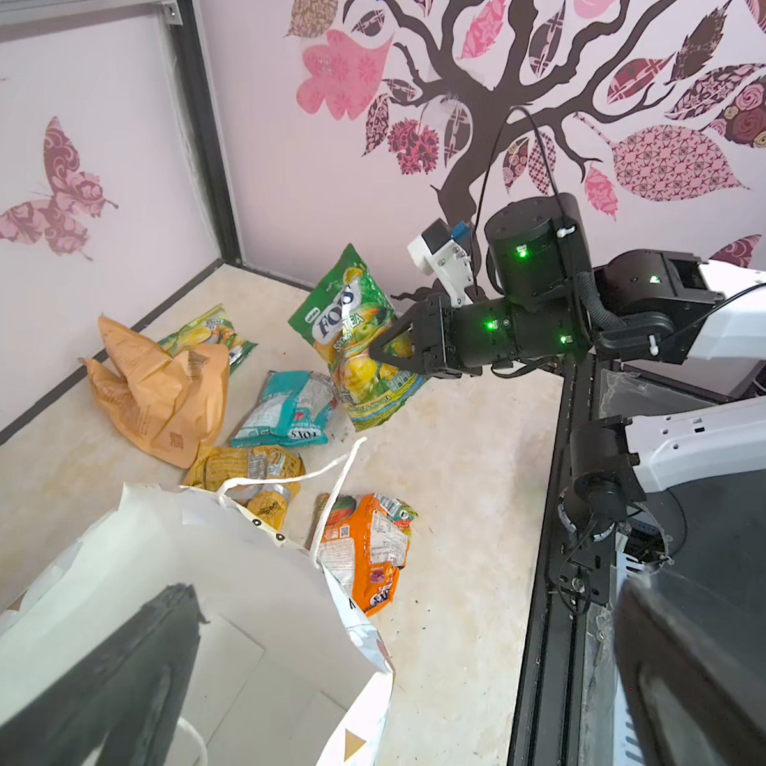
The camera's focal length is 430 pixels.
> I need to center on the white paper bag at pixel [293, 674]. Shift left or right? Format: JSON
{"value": "left"}
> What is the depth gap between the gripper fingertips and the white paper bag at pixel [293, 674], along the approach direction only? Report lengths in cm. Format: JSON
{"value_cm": 18.7}
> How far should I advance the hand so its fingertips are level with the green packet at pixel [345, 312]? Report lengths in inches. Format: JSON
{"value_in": 14.6}
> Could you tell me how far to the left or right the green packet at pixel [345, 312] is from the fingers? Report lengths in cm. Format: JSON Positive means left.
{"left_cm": 5.4}
